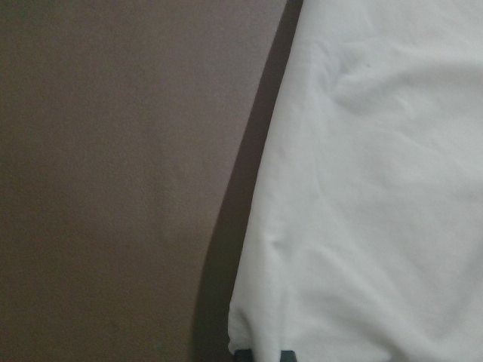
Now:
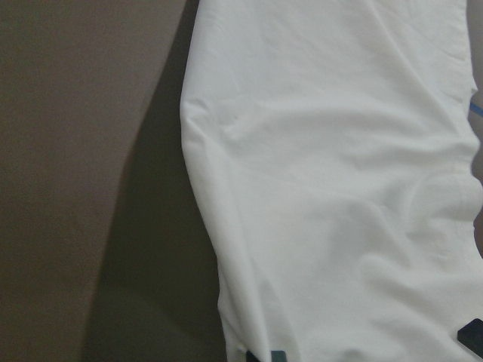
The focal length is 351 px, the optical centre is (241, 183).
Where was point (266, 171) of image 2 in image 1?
[404, 134]
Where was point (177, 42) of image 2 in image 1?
out of view
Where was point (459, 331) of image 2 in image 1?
out of view
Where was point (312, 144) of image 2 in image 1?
[457, 106]
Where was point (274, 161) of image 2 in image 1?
[413, 123]
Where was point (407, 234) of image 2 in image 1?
out of view
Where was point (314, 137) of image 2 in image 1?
[459, 98]
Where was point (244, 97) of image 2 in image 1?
[382, 38]
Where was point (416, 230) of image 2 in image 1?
out of view
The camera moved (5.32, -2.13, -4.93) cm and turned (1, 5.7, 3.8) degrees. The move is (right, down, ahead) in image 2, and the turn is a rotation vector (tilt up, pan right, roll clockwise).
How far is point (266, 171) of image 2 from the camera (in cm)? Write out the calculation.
Same point in image 1: (404, 134)
Lens distortion: small
Corrected for the turn = (404, 134) rotated by (-1, -5.7, -3.8) degrees = (360, 133)
Disparity in x = 360 - 266 = 94 px
Pixels from centre = 360 - 241 = 119 px
Depth = (focal length * move right - pixels from centre * move ahead) / disparity = (351 * 5.32 - 119 * (-4.93)) / 94 = (1867.32 - (-586.67)) / 94 = 2453.99 / 94 = 26.1 cm
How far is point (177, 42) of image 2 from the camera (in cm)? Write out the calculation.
Same point in image 1: out of view, so can't triangulate
Depth by eye: about 24.9 cm
